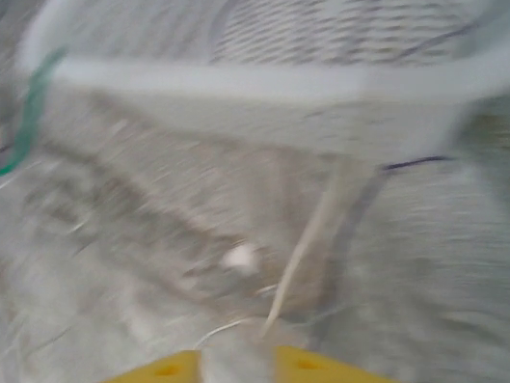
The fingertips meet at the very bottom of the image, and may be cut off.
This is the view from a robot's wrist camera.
<question>What's the approach-axis offset to the white basket at column 205, row 97 from the fingertips?</question>
<answer>That'd be 0.084 m.</answer>
<question>So if I just push forward from here, do I pass within 0.02 m of the white basket at column 205, row 97?</question>
<answer>nope</answer>
